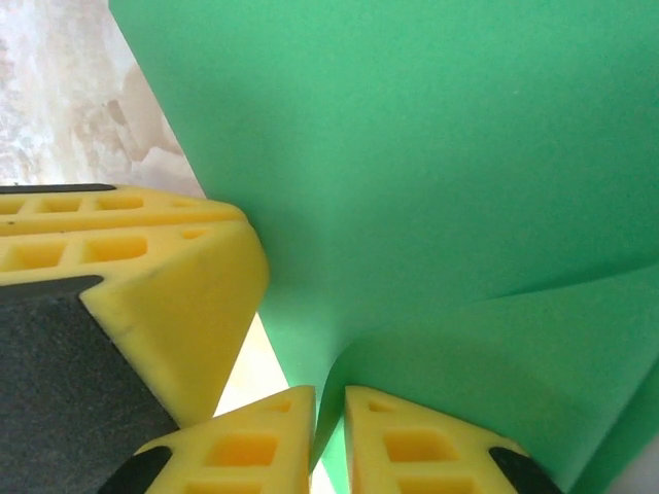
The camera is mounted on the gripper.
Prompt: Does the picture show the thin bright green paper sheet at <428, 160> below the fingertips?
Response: no

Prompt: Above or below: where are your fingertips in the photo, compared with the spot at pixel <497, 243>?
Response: below

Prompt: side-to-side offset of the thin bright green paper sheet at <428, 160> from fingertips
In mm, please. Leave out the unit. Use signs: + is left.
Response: -15

